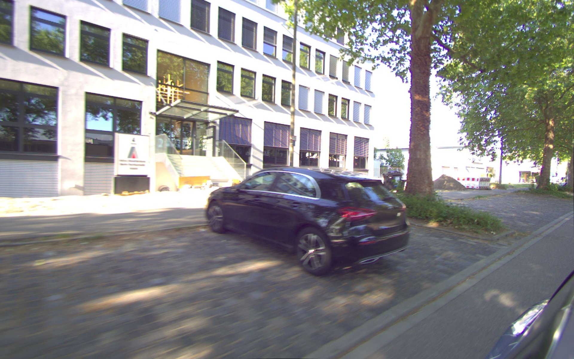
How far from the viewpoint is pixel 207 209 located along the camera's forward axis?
252 inches

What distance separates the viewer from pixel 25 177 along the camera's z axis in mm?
13103

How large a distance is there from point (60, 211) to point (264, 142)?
15.1 m

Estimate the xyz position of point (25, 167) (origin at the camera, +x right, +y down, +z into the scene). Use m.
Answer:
(-11.34, -0.38, 13.07)

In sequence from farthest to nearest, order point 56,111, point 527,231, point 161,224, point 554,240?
point 56,111
point 527,231
point 554,240
point 161,224

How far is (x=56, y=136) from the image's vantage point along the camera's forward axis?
45.2 feet

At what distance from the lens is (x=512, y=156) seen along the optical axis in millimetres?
25536

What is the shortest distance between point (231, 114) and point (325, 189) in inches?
650

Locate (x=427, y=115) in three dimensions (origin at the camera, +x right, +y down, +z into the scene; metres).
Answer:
(4.23, -1.70, 8.72)

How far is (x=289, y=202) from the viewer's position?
4545mm

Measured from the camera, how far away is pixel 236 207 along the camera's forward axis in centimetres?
550

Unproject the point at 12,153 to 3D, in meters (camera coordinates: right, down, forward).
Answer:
(-11.65, -0.92, 12.77)

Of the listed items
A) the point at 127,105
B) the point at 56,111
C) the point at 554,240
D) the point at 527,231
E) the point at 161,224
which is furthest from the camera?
the point at 127,105

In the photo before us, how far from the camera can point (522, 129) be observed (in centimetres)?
2807

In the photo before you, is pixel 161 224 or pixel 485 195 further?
pixel 485 195

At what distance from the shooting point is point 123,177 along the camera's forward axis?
463 inches

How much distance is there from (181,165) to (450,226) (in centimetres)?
1200

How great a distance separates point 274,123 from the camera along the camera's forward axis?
22.4m

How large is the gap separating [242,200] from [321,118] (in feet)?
68.8

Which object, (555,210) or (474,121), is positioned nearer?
(555,210)

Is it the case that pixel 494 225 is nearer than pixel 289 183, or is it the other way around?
pixel 289 183

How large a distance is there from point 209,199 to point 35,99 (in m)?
16.2

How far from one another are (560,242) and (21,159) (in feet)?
62.3
